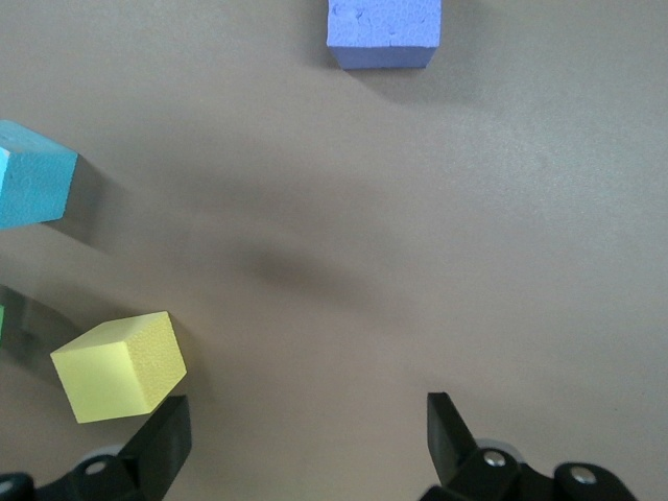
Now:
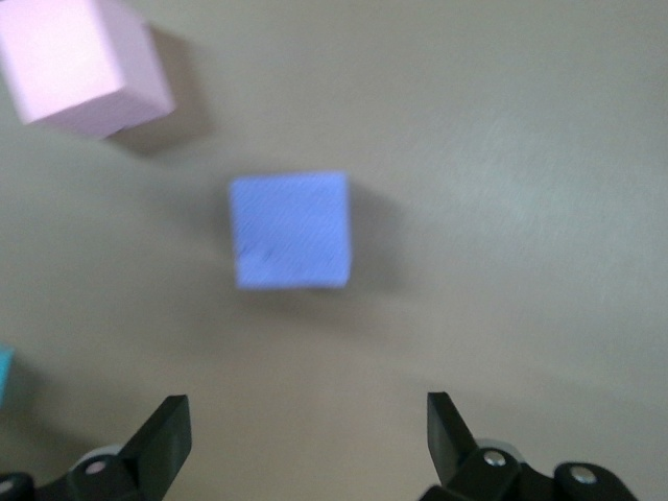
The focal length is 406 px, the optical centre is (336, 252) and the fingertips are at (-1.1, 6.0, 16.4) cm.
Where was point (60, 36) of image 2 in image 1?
out of view
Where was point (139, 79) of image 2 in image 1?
out of view
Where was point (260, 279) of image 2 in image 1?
[347, 42]
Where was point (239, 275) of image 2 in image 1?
[328, 36]
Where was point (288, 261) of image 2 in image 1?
[379, 22]
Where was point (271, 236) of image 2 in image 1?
out of view
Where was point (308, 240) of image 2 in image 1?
out of view
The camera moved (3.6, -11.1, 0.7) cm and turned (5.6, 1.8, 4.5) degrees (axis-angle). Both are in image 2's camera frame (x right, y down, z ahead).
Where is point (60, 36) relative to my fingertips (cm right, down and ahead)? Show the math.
Same point in image 1: out of view, so can't triangulate
Estimated depth ≈ 21.4 cm
Right of the camera ≈ -14.8 cm
Down from the camera ≈ -11.6 cm
From the fingertips = (right, down, depth) − fingertips = (-14.8, -11.6, 21.4) − (-1.1, 6.0, 16.4) = (-13.7, -17.6, 5.0) cm
Between the fingers? no
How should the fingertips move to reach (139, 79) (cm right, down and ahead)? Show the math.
Same point in image 1: out of view, so can't triangulate
Estimated depth ≈ 23.6 cm
Right of the camera ≈ -11.6 cm
Down from the camera ≈ -10.2 cm
From the fingertips = (right, down, depth) − fingertips = (-11.6, -10.2, 23.6) − (-1.1, 6.0, 16.4) = (-10.5, -16.2, 7.2) cm
Between the fingers? no
